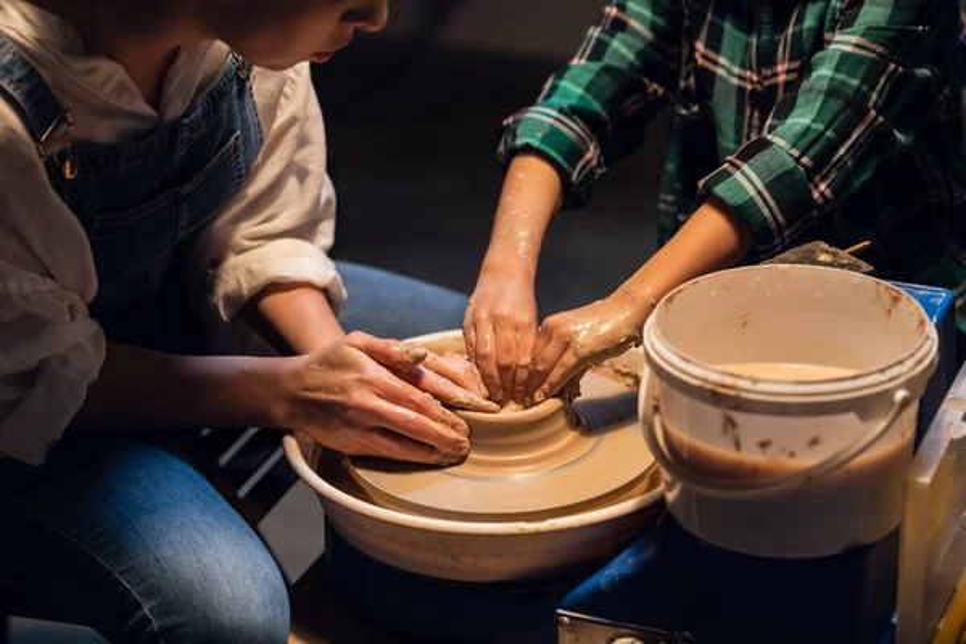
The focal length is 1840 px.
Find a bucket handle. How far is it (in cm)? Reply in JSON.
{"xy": [757, 487], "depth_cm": 130.1}
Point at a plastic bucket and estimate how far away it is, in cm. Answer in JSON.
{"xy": [786, 411], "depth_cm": 126.6}
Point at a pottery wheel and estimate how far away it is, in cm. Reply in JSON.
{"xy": [527, 461], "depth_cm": 163.8}
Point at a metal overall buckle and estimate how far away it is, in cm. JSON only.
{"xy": [58, 144], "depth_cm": 156.8}
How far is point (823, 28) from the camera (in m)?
1.818
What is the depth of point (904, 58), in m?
1.744
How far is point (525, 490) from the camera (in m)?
1.605
